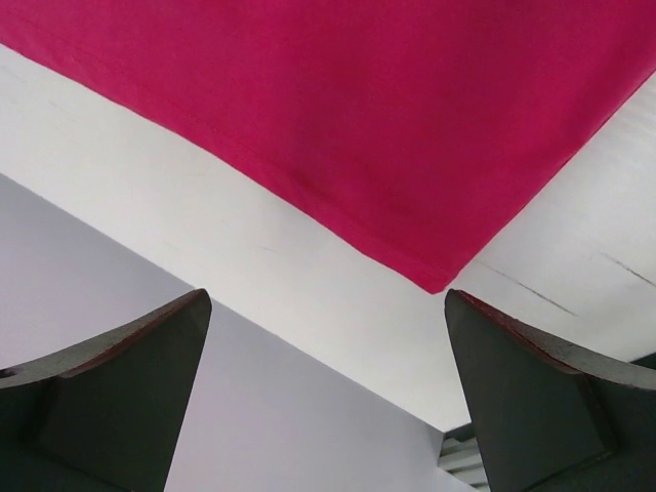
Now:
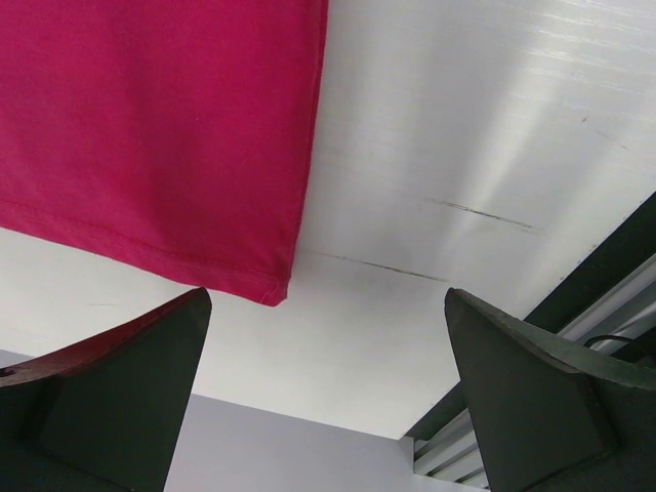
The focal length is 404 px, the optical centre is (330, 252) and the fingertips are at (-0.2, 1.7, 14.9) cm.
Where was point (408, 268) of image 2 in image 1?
[552, 297]
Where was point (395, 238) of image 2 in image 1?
[556, 273]
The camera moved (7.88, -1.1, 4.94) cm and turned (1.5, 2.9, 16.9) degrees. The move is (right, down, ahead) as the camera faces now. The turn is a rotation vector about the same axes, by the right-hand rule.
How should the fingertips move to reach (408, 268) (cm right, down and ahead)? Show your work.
In image 1: (552, 297)
Lens distortion: small
With the camera's turn undone = (552, 297) rotated by (-1.5, -2.9, -16.9) degrees = (531, 244)
Shift in x = 531 - 408 = 123 px
Pixels from centre = 531 - 330 = 201 px
Depth = (focal length × move right - pixels from centre × move ahead) / shift = (404 × 7.88 - 201 × 4.94) / 123 = (3183.52 - 992.94) / 123 = 2190.58 / 123 = 17.8 cm
Right of the camera = (x - centre x) × depth / focal length = (408 - 330) × 17.8 / 404 = 3.4 cm
Down from the camera = (y - centre y) × depth / focal length = (268 - 252) × 17.8 / 404 = 0.7 cm
From the fingertips = (right, down, depth) - fingertips = (3.4, 0.7, 17.8) - (-0.2, 1.7, 14.9) = (3.6, -1.0, 2.9) cm
Between the fingers? no
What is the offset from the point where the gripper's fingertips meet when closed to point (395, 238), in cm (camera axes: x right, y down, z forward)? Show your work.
In image 1: (556, 273)
Lens distortion: small
With the camera's turn undone = (556, 273) rotated by (-1.5, -2.9, -16.9) degrees = (528, 221)
Shift in x = 528 - 395 = 133 px
Pixels from centre = 528 - 330 = 198 px
Depth = (focal length × move right - pixels from centre × move ahead) / shift = (404 × 7.88 - 198 × 4.94) / 133 = (3183.52 - 978.12) / 133 = 2205.4 / 133 = 16.6 cm
Right of the camera = (x - centre x) × depth / focal length = (395 - 330) × 16.6 / 404 = 2.7 cm
Down from the camera = (y - centre y) × depth / focal length = (238 - 252) × 16.6 / 404 = -0.6 cm
From the fingertips = (right, down, depth) - fingertips = (2.7, -0.6, 16.6) - (-0.2, 1.7, 14.9) = (2.9, -2.3, 1.7) cm
Between the fingers? no
